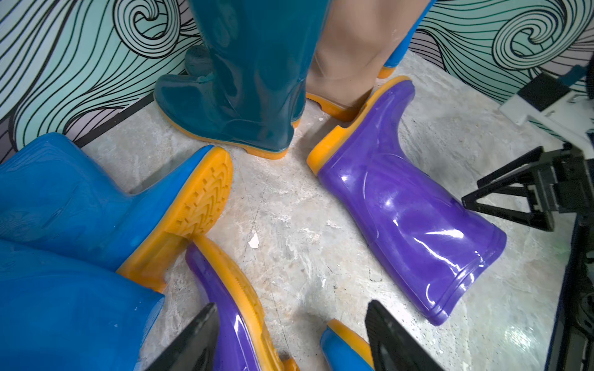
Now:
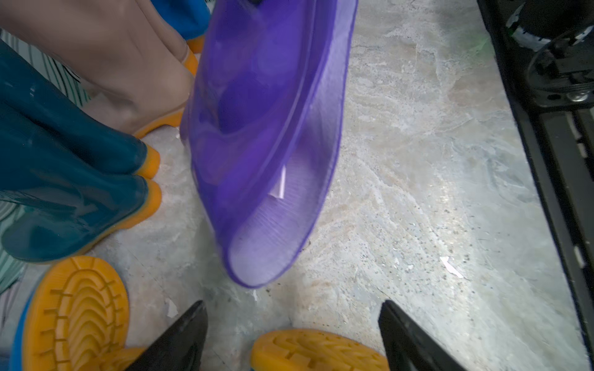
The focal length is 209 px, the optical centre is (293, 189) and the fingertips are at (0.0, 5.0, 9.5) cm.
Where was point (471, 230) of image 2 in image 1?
[491, 360]
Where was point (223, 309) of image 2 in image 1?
[294, 273]
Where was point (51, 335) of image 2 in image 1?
[195, 198]
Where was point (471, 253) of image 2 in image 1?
out of view
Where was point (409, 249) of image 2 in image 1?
[446, 340]
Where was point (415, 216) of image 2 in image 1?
[461, 322]
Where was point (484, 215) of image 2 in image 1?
[505, 359]
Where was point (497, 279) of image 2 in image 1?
out of view
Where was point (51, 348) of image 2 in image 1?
[190, 206]
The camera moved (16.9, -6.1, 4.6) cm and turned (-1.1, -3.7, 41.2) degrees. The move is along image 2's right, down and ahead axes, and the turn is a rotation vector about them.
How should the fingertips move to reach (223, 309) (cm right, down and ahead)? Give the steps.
Same point in image 1: (294, 273)
Lens distortion: small
Without the rotation = (294, 273) rotated by (1.1, 3.7, -41.2) degrees = (360, 243)
Parallax in x = 360 - 223 = 137 px
Pixels from centre = 360 - 293 = 67 px
Depth = (focal length * move right - pixels from centre * move ahead) / parallax = (209 * 16.9 - 67 * 4.6) / 137 = (3532.1 - 308.2) / 137 = 3223.9 / 137 = 23.5 cm
Right of the camera: about -7.9 cm
Down from the camera: about 12.6 cm
From the fingertips = (right, down, depth) - fingertips = (-7.9, 12.6, 23.5) - (0.0, 5.0, 9.5) = (-7.9, 7.6, 14.0) cm
Between the fingers? no
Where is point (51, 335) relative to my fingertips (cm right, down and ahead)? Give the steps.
Same point in image 1: (195, 198)
Lens distortion: small
Without the rotation = (195, 198) rotated by (1.1, 3.7, -41.2) degrees = (238, 250)
Parallax in x = 238 - 51 = 187 px
Pixels from centre = 238 - 293 = -55 px
Depth = (focal length * move right - pixels from centre * move ahead) / parallax = (209 * 16.9 - (-55) * 4.6) / 187 = (3532.1 - (-253)) / 187 = 3785.1 / 187 = 20.2 cm
Right of the camera: about -23.5 cm
Down from the camera: about 13.3 cm
From the fingertips = (right, down, depth) - fingertips = (-23.5, 13.3, 20.2) - (0.0, 5.0, 9.5) = (-23.5, 8.3, 10.7) cm
Between the fingers? no
